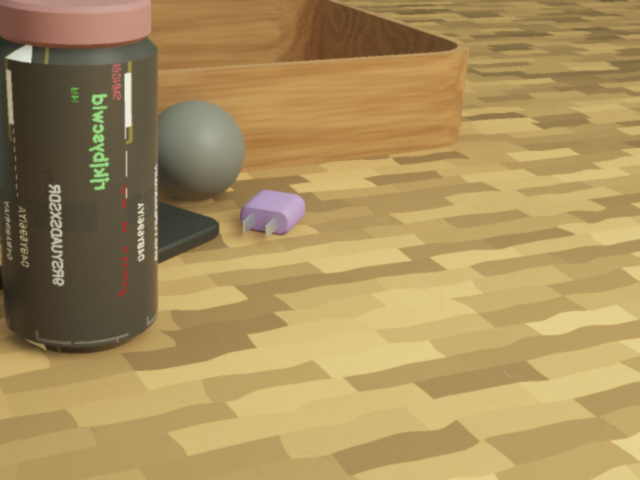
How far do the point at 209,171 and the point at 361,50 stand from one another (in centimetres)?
31.6

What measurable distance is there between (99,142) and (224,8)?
526 mm

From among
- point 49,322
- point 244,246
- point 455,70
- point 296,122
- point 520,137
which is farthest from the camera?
point 520,137

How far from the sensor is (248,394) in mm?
404

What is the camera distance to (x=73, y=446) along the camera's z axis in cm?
36.4

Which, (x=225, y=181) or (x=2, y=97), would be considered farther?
(x=225, y=181)

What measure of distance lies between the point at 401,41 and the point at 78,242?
0.45m

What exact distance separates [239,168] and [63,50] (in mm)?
218

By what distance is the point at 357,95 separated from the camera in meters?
0.68

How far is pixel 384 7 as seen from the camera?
4.176ft

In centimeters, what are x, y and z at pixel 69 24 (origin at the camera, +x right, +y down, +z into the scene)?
(-8.9, -7.7, 37.4)

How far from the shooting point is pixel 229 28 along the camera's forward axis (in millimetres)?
900

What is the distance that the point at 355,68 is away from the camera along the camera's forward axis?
0.67 metres

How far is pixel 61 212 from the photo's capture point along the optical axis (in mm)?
397

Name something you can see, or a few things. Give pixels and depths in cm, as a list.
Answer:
- jar (78, 172): 39.2 cm

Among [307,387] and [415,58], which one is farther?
[415,58]

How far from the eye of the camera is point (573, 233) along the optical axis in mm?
587

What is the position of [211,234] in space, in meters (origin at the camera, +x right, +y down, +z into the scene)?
(-0.056, -0.003, 0.544)
